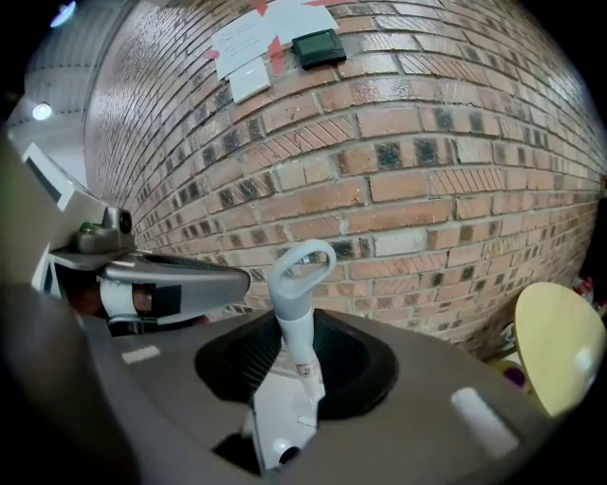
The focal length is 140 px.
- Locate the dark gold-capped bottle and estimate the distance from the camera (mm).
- No dark gold-capped bottle in view, so I can't say.
- Tell me how far into the scene the brick wall at pixel (407,188) sits, measured from the camera. [mm] Answer in a sentence.
- From the viewpoint of this photo, the brick wall at pixel (407,188) is 230 mm away.
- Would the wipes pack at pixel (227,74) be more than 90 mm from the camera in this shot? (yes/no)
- I can't see the wipes pack here.
